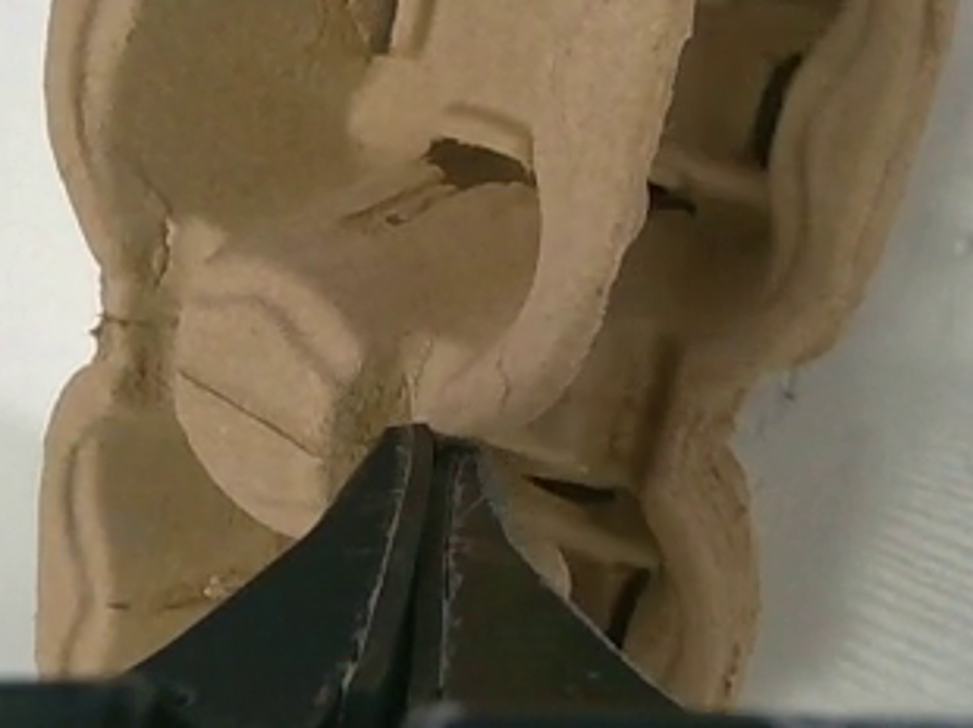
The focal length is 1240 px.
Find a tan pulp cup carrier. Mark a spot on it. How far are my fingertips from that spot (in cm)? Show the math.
Where the fingertips would meet: at (435, 467), depth ≈ 14.9 cm
Tan pulp cup carrier: at (500, 26), depth ≈ 18.6 cm
Ahead = object depth - fingertip depth = 18.6 - 14.9 = 3.7 cm
Right of the fingertips ≈ 0.9 cm
Down from the fingertips ≈ -6.2 cm
Total distance = √(ahead² + right² + down²) = √(3.7² + 0.9² + (-6.2)²) = 7.3 cm
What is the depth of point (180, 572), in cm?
21.3
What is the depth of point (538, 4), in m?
0.182
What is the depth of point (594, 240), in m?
0.131
